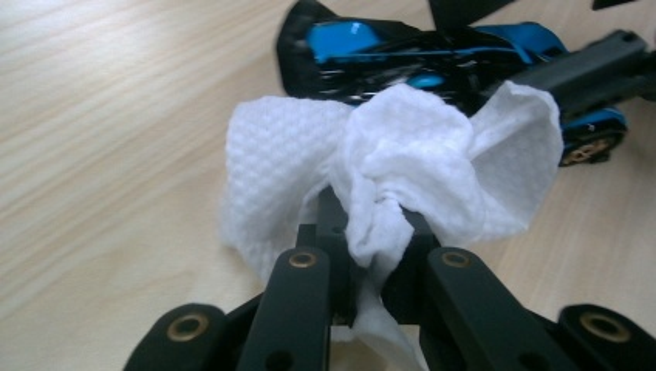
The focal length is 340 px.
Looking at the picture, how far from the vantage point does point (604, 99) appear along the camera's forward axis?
0.097 metres

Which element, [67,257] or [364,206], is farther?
[67,257]

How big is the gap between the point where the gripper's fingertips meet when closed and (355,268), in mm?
40

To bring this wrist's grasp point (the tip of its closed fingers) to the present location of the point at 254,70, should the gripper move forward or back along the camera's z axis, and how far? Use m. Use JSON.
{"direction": "forward", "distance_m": 0.035}

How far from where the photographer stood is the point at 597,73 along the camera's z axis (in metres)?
0.092

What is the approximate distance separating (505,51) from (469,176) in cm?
7.3

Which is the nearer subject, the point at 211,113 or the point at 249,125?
the point at 249,125

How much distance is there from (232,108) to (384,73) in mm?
62

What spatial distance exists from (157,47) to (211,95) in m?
0.037

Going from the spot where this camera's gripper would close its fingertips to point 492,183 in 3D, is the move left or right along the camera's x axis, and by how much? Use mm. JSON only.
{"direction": "right", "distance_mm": 32}

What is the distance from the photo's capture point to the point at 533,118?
75 millimetres

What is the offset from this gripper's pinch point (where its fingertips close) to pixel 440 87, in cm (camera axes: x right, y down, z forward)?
(2.9, -4.1, 0.2)

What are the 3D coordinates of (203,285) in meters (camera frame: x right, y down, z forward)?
(-0.038, 0.030, 0.101)

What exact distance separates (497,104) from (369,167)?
0.034 metres

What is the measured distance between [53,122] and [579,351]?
0.528 feet

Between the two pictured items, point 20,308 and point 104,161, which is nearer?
point 20,308

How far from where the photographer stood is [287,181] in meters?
0.081

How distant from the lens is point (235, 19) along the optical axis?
0.164 metres

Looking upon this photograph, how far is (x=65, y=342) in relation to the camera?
8.9 cm

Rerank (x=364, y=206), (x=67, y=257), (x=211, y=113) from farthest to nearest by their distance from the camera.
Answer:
1. (x=211, y=113)
2. (x=67, y=257)
3. (x=364, y=206)

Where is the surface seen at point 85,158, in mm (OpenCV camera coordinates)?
(-84, -9, 116)

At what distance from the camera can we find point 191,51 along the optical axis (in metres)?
0.148

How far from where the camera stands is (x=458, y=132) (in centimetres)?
7.9

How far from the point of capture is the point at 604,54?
9.1cm

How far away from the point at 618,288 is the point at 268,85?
15.6 cm

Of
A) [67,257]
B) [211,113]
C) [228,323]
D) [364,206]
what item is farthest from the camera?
[211,113]

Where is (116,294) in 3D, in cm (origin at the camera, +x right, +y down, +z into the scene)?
(-6.1, 3.1, 9.6)
